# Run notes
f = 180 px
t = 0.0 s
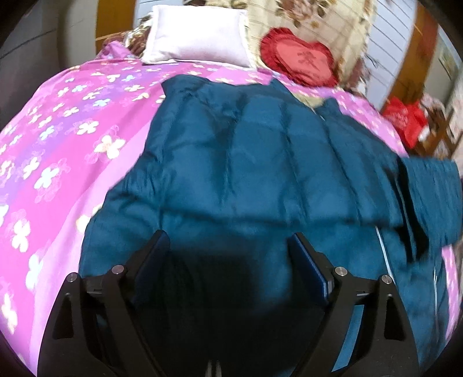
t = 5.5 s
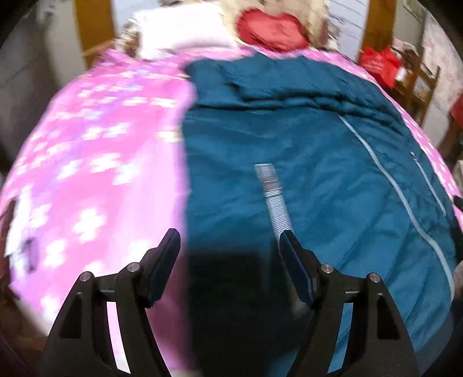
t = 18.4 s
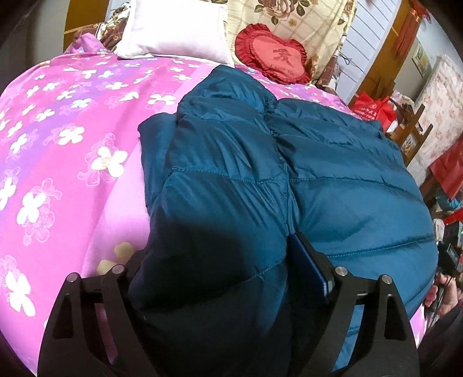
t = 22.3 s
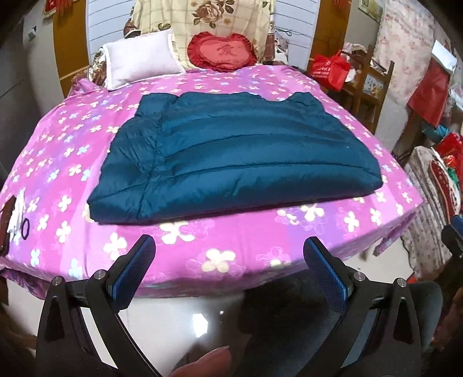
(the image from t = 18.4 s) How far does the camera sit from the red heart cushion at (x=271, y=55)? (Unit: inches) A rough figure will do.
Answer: Around 27 in
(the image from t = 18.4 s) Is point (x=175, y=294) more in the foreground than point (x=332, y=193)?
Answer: Yes
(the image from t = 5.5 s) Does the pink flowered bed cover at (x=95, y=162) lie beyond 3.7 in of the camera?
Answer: Yes
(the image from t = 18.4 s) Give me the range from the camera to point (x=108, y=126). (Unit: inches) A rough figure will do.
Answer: Around 7 in
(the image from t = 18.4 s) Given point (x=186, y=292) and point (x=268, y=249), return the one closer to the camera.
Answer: Point (x=186, y=292)
